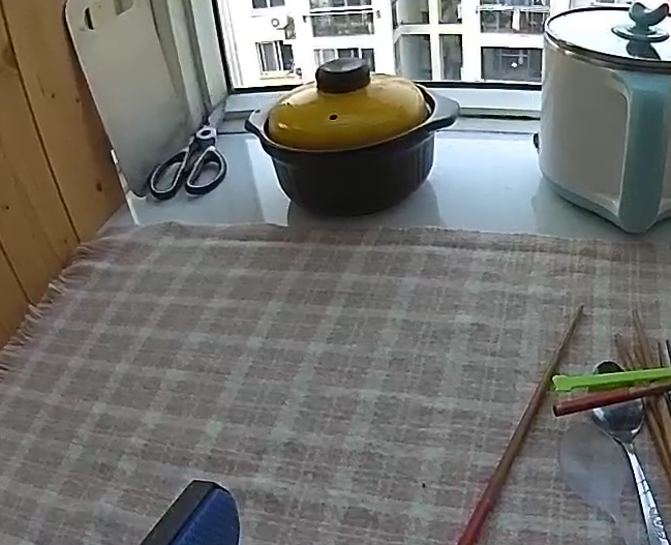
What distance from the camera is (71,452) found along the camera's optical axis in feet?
1.325

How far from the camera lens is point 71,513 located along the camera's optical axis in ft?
1.195

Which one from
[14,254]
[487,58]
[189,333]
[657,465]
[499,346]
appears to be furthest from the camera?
[487,58]

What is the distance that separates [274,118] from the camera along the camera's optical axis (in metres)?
0.564

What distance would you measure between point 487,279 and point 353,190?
14.8 cm

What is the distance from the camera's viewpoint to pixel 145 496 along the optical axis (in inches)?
14.43

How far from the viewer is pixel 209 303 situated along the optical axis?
503 mm

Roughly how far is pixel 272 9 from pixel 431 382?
1.744 ft

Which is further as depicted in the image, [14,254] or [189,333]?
[14,254]

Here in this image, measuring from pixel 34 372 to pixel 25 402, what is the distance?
0.103 ft

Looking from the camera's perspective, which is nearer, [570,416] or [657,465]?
[657,465]

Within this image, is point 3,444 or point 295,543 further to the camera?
point 3,444

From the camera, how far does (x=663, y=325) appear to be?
0.399 meters

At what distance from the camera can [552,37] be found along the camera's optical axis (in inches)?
18.68

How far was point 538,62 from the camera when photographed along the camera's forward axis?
0.673 metres

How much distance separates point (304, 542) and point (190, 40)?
608 mm

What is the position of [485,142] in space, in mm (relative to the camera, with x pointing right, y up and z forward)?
(154, 139, 650)

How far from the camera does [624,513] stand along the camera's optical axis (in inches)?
11.70

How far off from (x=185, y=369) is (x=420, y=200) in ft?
0.864

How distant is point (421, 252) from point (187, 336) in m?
0.196

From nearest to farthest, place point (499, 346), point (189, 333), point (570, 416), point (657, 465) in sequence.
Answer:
1. point (657, 465)
2. point (570, 416)
3. point (499, 346)
4. point (189, 333)

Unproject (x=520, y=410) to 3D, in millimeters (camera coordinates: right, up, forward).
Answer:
(111, -84, 369)

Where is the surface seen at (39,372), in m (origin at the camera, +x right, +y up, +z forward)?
(-0.244, -0.075, 0.474)
